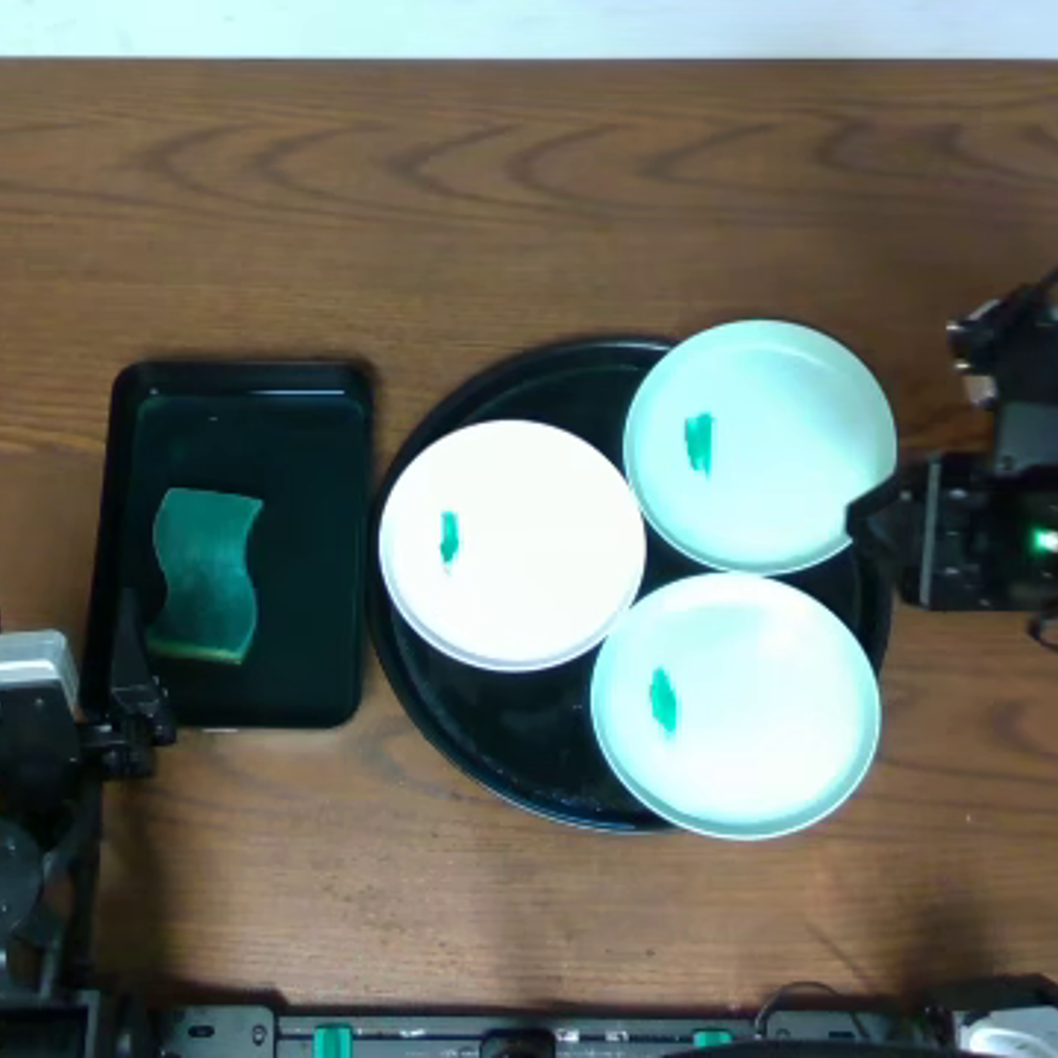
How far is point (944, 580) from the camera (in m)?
0.550
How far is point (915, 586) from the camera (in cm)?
55.2
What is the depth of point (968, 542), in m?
0.553
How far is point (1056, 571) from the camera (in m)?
0.516
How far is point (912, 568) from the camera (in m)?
0.554
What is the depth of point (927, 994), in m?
0.716
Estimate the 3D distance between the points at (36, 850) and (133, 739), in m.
0.106
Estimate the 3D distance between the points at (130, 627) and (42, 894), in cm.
17.6
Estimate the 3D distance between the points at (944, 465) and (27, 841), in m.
0.426
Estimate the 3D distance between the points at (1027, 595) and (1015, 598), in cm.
1.0
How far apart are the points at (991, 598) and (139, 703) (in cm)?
42.5
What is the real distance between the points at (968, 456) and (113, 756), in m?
0.446
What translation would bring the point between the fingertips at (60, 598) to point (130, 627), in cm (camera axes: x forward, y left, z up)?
-2.8, -4.6, -1.5
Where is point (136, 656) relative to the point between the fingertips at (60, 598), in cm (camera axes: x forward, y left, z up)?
-4.5, -5.3, -2.9
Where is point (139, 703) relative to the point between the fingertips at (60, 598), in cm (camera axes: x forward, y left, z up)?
-4.5, -5.5, -5.4
